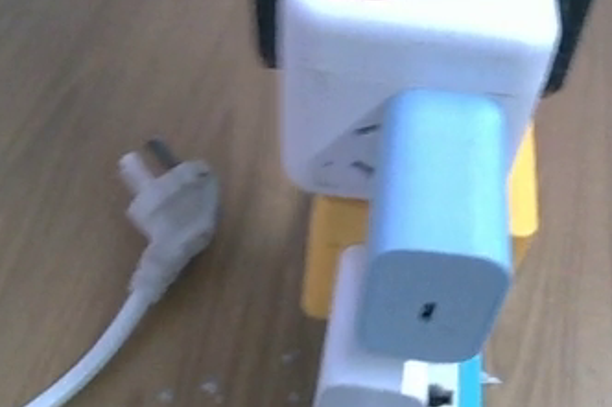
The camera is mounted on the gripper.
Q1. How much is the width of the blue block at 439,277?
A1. It measures about 2.6cm.

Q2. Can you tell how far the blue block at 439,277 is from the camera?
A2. That's 13.2cm.

